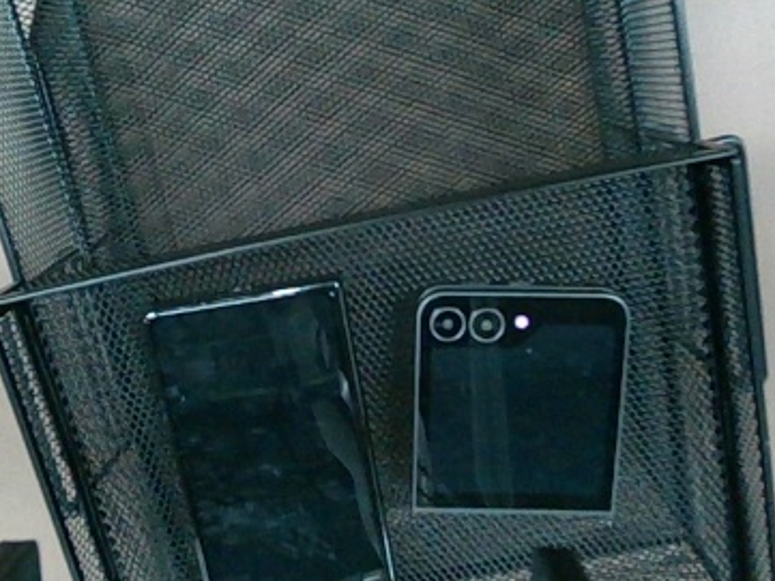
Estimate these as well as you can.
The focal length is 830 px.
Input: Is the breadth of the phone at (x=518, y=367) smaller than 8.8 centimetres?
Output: Yes
